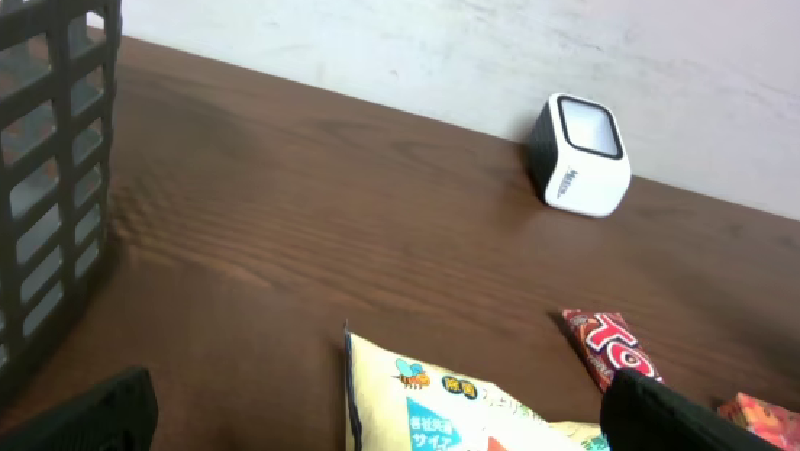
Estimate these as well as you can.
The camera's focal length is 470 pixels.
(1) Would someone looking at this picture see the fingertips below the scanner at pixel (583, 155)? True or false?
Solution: True
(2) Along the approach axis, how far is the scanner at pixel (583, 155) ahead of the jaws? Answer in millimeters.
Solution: 386 mm
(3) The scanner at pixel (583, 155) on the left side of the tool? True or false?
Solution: False
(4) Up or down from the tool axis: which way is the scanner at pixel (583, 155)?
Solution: Down
